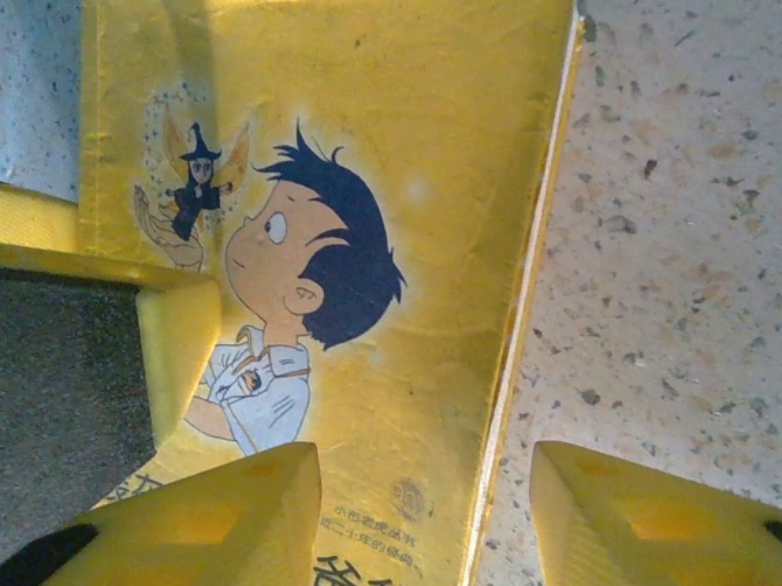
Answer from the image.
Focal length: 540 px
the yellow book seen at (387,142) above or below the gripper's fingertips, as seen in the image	above
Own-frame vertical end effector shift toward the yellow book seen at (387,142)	up
